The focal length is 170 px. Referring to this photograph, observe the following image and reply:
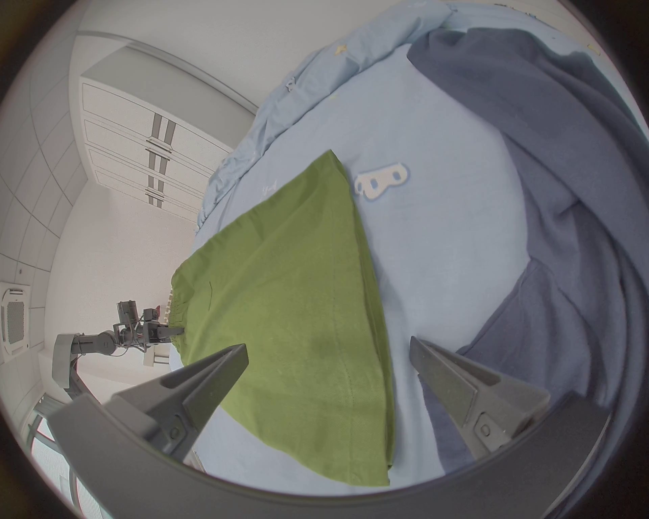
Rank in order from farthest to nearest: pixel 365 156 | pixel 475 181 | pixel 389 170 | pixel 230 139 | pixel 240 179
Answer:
pixel 230 139 → pixel 240 179 → pixel 365 156 → pixel 389 170 → pixel 475 181

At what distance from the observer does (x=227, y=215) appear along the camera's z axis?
1.618 ft

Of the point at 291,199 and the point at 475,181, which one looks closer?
the point at 475,181

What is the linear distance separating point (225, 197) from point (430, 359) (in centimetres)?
81.6

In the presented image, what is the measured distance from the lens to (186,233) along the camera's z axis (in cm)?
227.3

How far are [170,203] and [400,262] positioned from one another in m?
2.49

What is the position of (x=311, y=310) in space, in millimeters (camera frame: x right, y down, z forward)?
(-9, 37, 127)

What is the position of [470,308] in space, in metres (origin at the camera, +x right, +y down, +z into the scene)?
(0.075, 0.024, 0.072)

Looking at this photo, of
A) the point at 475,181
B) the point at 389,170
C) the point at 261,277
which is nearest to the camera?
the point at 475,181

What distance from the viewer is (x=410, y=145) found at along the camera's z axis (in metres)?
0.12

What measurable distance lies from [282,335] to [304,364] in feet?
0.10

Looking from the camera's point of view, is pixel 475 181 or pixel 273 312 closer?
pixel 475 181

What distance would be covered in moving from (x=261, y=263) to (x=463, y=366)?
18.7 centimetres

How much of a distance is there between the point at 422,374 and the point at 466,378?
2.9cm

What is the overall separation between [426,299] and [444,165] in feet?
0.31

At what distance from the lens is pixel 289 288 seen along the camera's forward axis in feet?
0.50

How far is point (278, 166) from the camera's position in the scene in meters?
0.32

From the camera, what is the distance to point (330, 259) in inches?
5.42

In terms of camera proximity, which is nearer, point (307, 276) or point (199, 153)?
point (307, 276)

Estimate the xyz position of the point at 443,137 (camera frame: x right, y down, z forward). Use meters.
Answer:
(0.095, -0.097, 0.104)

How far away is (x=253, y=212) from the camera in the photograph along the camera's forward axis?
0.21m

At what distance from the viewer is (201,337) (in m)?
0.21

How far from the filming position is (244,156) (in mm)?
505
